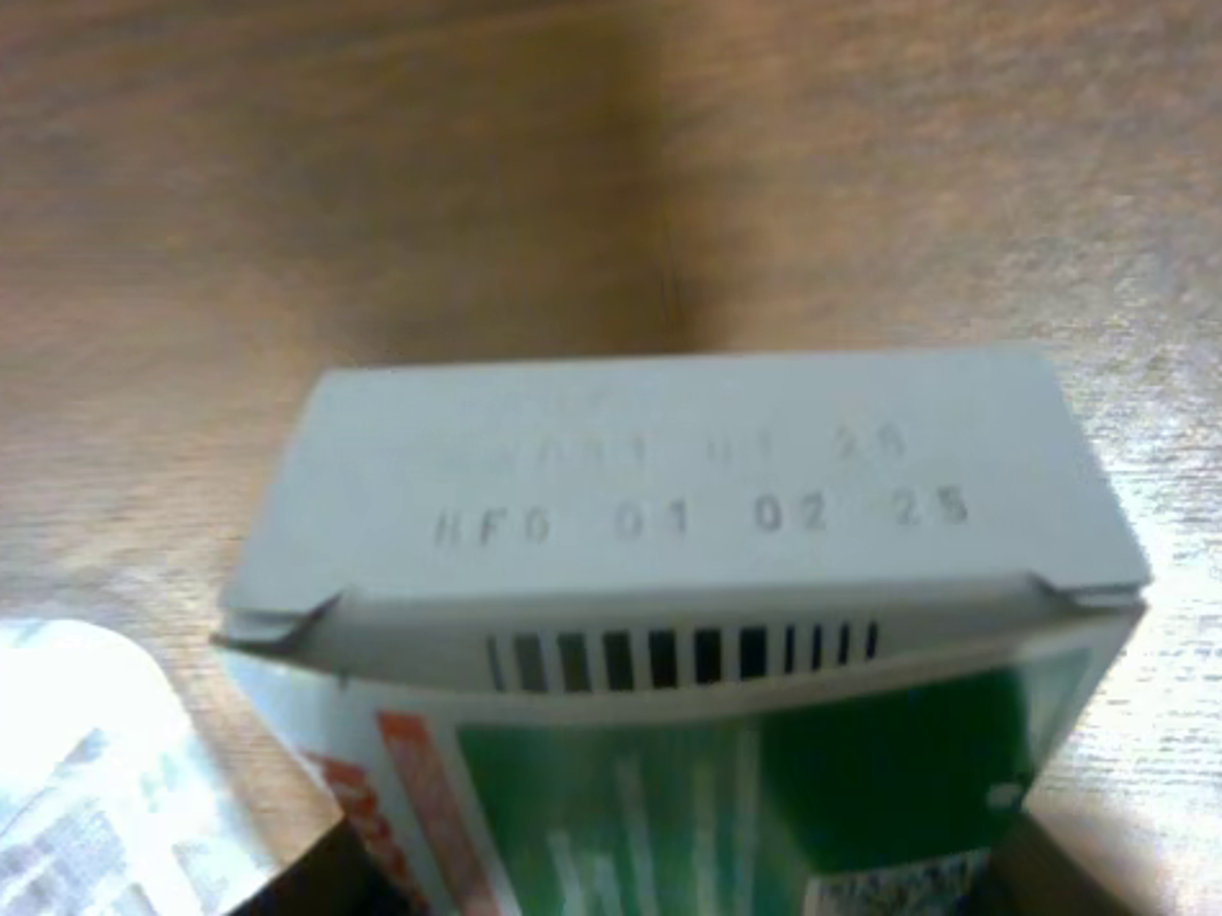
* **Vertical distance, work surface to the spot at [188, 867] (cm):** 2.2
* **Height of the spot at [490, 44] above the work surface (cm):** 0.0
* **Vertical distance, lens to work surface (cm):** 11.7
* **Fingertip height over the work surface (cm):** 5.1
